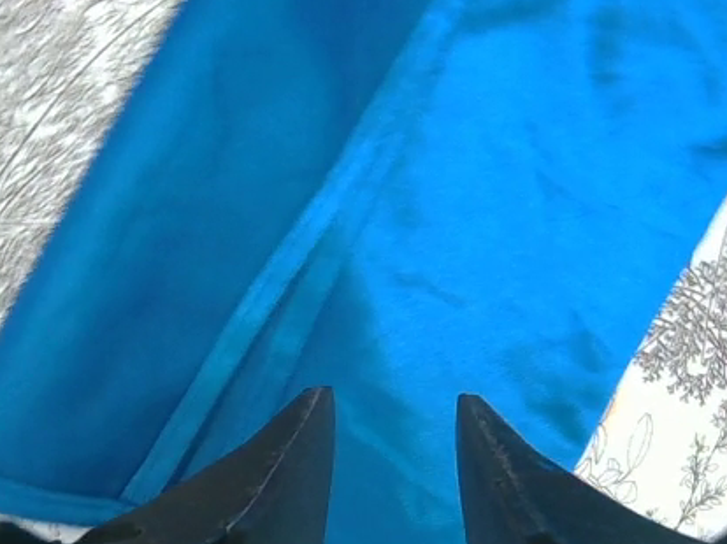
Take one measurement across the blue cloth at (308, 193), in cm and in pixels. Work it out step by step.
Actual span ~ 17.2 cm
Edges: (134, 94), (620, 372)
Apparent span = sqrt((620 - 134)**2 + (372 - 94)**2) = 560 px
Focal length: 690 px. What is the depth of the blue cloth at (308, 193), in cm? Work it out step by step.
Distance from the camera = focal length * actual span / apparent span = 690 * 17.2 / 560 = 21.2 cm
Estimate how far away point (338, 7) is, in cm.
19.0
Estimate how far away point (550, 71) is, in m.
0.21
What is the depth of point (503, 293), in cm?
21.8
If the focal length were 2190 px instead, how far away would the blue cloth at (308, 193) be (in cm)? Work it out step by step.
Distance from the camera = focal length * actual span / apparent span = 2190 * 17.2 / 560 = 67.3 cm
